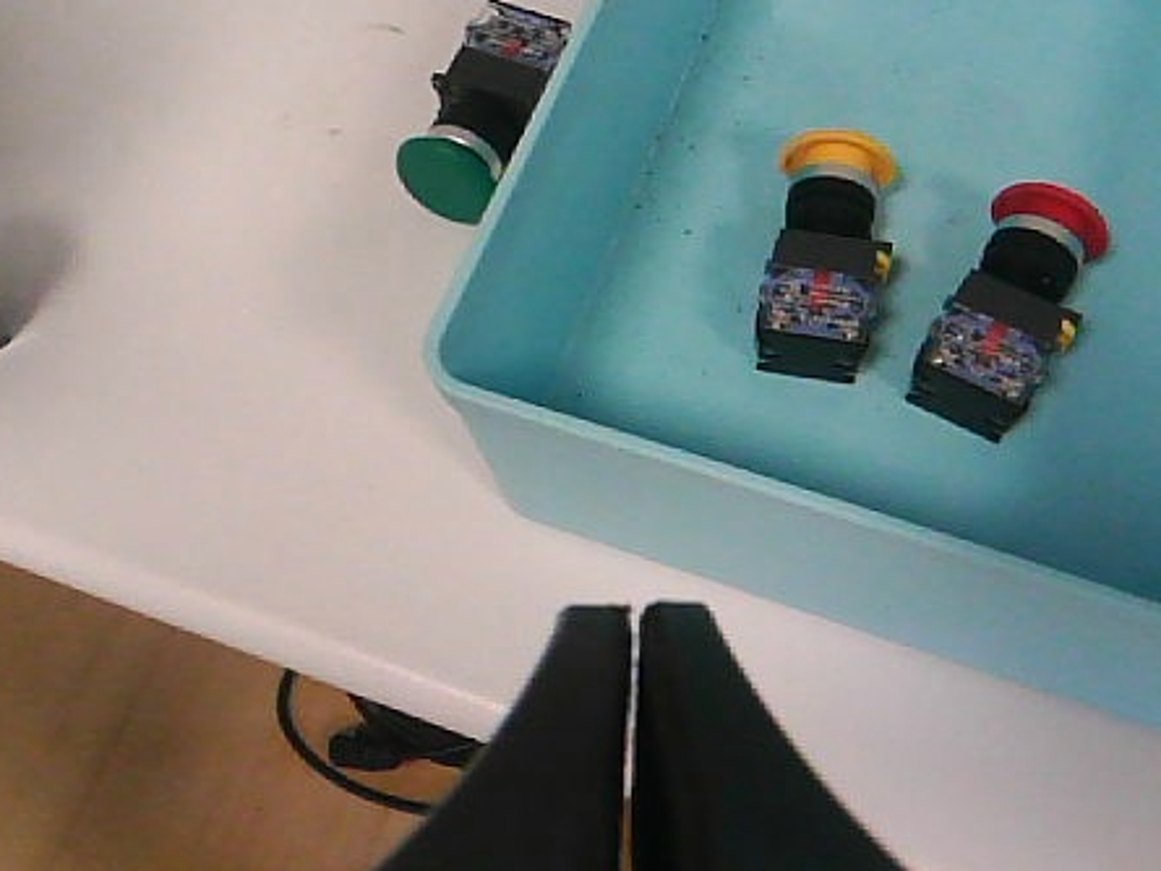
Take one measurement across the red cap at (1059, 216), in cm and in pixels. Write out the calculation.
Physical size ≈ 3.6 cm
Edge pixels: (1003, 191), (1110, 239)
Size in pixels = √((1110 - 1003)² + (239 - 191)²) = 117 px
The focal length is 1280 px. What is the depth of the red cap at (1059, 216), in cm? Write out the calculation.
Distance from the camera = focal length · physical size / size in pixels = 1280 · 3.6 / 117 = 39.4 cm
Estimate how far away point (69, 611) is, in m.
1.173
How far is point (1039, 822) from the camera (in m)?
0.359
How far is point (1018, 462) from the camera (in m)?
0.403
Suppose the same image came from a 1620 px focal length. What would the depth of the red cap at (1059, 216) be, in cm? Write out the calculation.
Distance from the camera = focal length · physical size / size in pixels = 1620 · 3.6 / 117 = 49.8 cm
